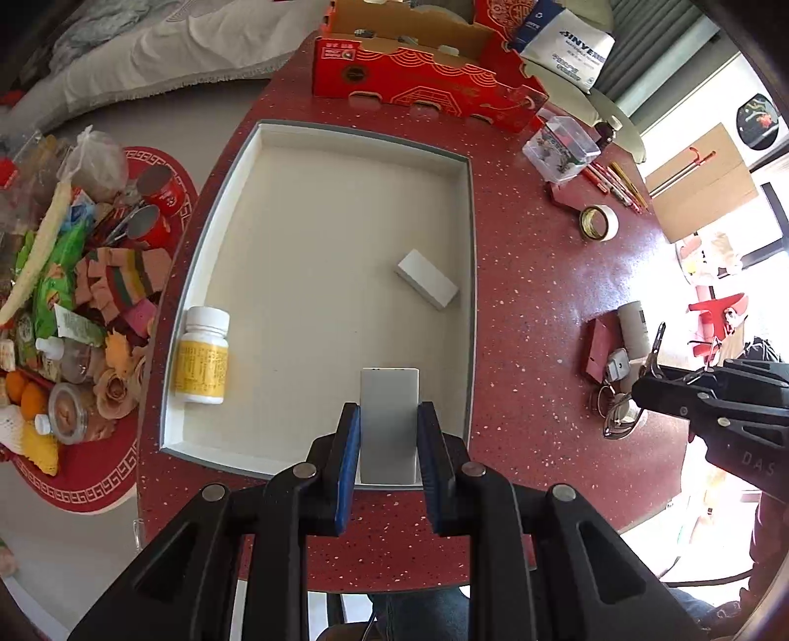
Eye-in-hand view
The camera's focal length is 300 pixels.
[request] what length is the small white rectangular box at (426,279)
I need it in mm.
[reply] 51
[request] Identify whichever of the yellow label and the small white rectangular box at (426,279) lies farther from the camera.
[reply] small white rectangular box
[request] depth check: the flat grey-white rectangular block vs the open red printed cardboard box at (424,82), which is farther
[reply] open red printed cardboard box
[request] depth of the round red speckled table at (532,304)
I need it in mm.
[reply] 273
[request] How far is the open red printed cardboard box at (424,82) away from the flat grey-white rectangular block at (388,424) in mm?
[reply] 362
